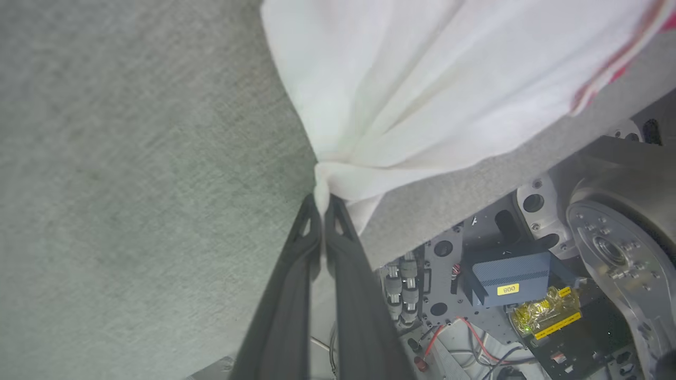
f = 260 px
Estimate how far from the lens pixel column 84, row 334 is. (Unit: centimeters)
approx. 13.6 cm
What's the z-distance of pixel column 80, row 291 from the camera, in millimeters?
approx. 122 mm
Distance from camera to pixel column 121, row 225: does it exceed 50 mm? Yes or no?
yes
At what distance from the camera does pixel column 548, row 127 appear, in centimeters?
approx. 9.9 cm
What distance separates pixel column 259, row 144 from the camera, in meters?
approx. 0.096 m
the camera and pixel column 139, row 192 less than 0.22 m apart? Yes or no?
yes
